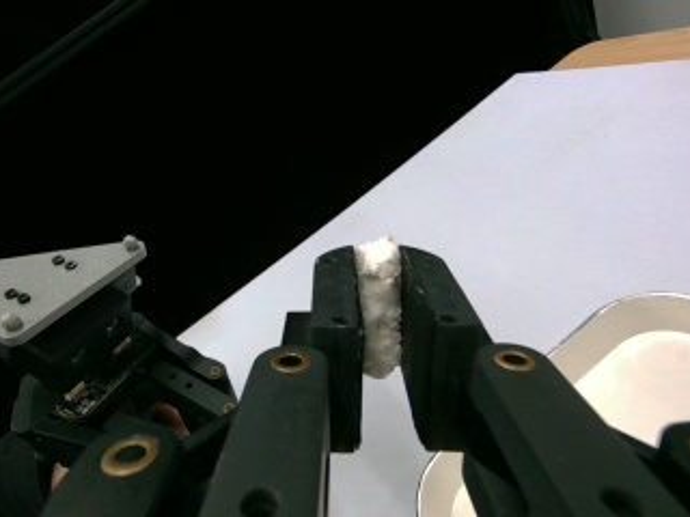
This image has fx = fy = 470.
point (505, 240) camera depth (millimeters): 325
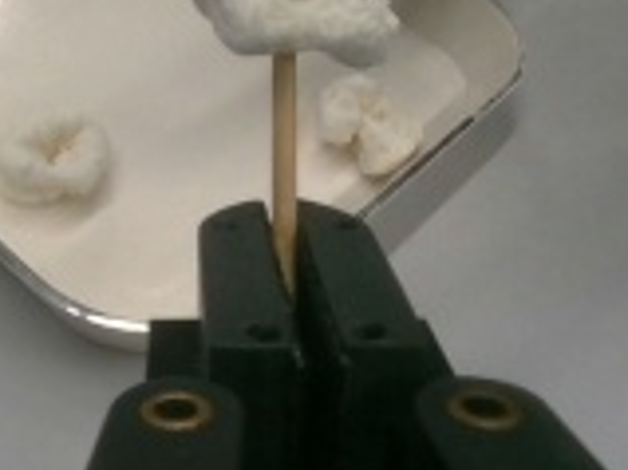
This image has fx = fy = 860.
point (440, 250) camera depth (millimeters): 199
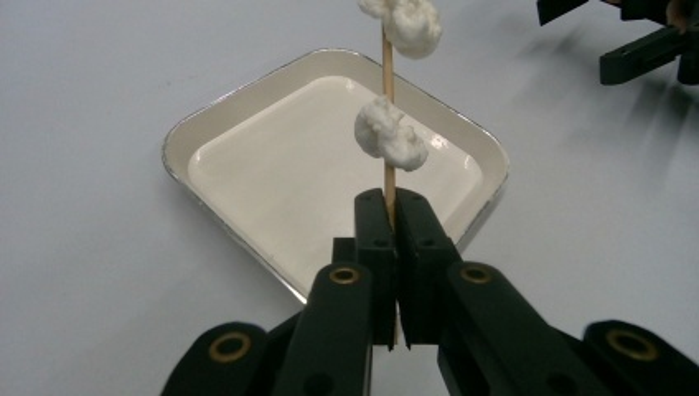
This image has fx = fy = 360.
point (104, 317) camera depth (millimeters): 148
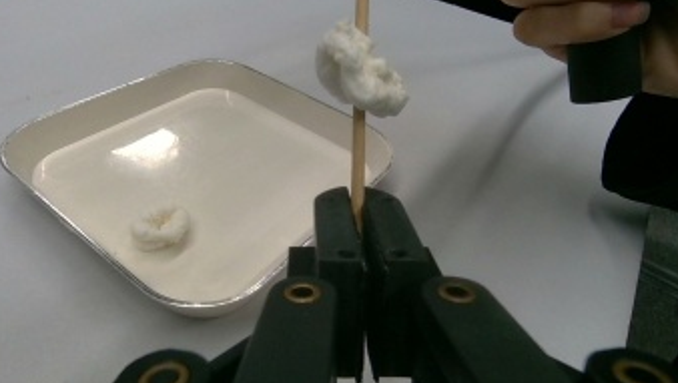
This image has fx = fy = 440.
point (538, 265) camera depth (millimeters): 215
